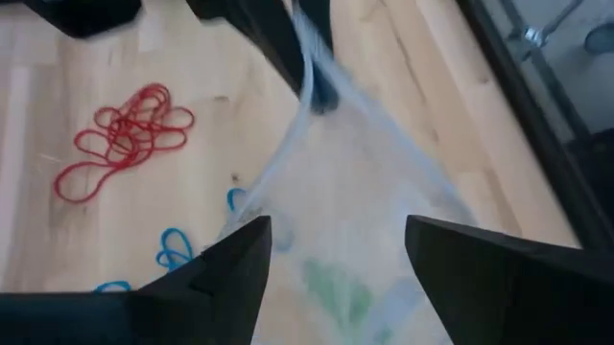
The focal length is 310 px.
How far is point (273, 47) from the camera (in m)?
0.10
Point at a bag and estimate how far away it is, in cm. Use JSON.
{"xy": [350, 177], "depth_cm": 31.6}
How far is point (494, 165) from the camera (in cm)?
33.3
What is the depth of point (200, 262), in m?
0.07
